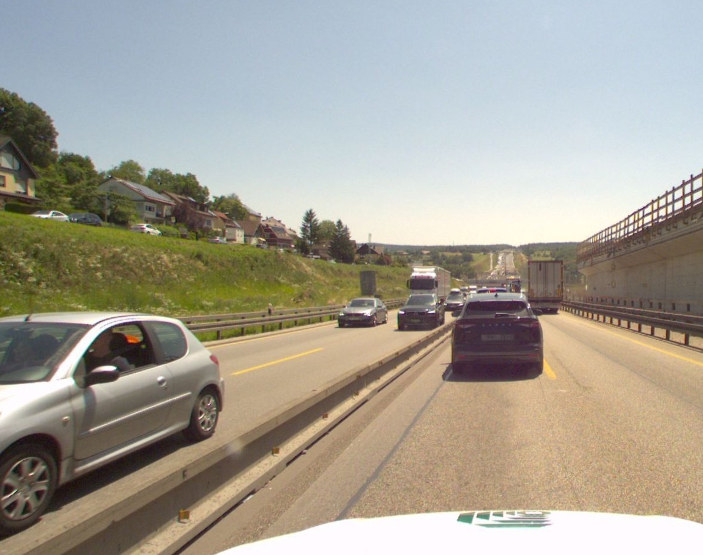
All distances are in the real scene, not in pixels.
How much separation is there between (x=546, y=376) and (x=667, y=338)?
10.2m

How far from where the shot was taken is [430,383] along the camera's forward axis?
394 inches

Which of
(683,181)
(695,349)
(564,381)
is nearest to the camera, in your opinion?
(564,381)

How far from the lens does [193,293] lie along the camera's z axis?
51.5 meters

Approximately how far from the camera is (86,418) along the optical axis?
16.7 feet

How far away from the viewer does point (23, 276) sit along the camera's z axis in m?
32.7

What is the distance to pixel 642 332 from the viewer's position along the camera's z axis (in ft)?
66.4

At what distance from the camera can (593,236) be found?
47.8 meters

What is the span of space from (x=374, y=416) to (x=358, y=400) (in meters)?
0.60

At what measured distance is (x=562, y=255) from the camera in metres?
40.3

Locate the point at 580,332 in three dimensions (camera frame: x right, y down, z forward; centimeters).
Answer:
(904, 216, 2116)

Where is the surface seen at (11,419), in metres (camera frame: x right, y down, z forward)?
(-2.37, 1.04, 4.96)

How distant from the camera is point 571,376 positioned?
1015 centimetres

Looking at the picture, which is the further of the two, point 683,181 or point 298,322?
point 298,322

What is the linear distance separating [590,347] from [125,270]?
37.4 metres

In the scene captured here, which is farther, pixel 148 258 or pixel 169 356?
pixel 148 258

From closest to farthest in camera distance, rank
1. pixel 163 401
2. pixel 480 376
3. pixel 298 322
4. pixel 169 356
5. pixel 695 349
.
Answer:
pixel 163 401
pixel 169 356
pixel 480 376
pixel 695 349
pixel 298 322

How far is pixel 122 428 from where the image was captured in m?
5.34

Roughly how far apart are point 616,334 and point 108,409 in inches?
734

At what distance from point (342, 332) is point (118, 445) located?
20694 millimetres

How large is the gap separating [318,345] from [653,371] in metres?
11.3

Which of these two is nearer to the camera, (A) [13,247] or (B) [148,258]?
(A) [13,247]

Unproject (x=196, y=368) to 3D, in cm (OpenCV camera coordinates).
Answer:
(-150, 95, 658)
